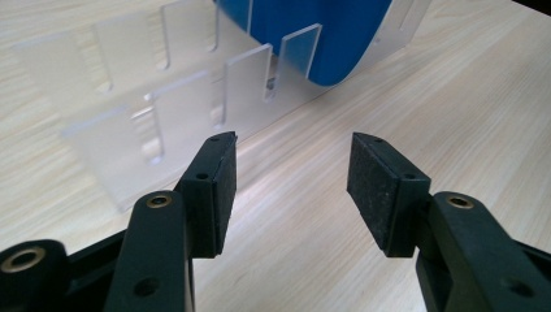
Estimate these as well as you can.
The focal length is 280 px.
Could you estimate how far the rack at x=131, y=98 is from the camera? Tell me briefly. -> Seen from the camera, the rack at x=131, y=98 lies at a depth of 0.192 metres.
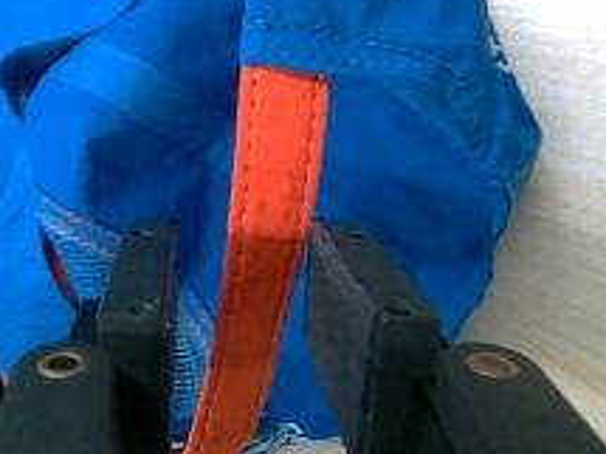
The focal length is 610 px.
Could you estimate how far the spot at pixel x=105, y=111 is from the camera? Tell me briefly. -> Seen from the camera, the spot at pixel x=105, y=111 lies at a depth of 0.144 metres.
